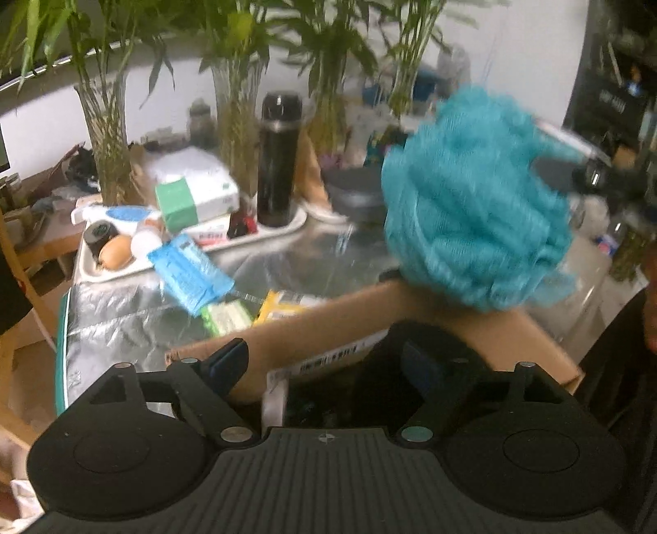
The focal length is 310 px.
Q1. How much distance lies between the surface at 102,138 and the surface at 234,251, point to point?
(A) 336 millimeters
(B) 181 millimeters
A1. (A)

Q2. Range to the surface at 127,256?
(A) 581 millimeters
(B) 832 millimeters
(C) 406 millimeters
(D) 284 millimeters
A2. (C)

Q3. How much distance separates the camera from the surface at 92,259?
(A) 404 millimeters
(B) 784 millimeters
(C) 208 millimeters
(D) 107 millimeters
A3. (A)

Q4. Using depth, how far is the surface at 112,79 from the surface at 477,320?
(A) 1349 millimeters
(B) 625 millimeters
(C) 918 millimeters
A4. (B)

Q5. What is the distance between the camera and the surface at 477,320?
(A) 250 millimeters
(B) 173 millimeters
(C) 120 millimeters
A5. (A)

